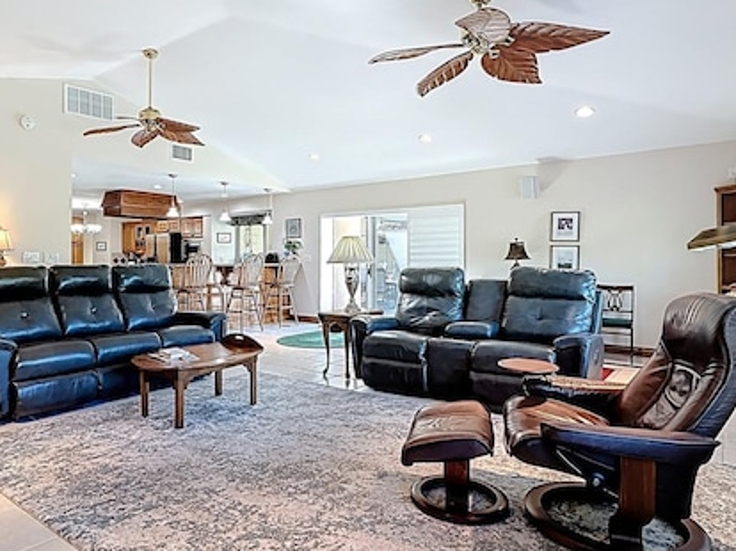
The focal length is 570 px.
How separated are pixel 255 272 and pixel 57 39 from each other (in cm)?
476

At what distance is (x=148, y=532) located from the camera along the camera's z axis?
90.8 inches

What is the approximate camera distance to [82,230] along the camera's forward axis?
40.5ft

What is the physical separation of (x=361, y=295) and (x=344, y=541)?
23.9 feet

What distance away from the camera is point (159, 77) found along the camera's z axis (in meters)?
6.25

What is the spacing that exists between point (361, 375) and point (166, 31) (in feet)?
12.0

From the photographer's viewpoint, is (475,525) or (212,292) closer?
(475,525)

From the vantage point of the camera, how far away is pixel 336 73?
5759 millimetres

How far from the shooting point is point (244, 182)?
902cm

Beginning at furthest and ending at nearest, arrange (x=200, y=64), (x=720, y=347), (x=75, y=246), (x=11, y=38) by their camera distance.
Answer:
(x=75, y=246)
(x=200, y=64)
(x=11, y=38)
(x=720, y=347)

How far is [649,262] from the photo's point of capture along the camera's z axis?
6936 mm

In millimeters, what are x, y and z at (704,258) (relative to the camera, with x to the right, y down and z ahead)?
(3601, -176, 6675)

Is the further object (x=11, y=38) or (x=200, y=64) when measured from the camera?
(x=200, y=64)

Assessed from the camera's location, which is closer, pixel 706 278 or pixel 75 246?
pixel 706 278

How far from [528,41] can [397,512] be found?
262 centimetres

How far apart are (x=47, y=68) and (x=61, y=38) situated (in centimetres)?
110

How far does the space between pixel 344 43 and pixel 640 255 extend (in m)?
4.23

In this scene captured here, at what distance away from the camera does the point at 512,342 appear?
477cm

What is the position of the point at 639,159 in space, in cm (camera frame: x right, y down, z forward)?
(305, -133, 696)

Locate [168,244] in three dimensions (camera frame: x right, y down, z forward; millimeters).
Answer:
(-4398, -680, 11921)

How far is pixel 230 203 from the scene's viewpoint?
36.0 ft

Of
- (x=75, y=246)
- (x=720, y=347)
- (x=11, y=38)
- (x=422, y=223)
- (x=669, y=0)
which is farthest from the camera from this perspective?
(x=75, y=246)

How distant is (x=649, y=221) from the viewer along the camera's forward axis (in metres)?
6.93
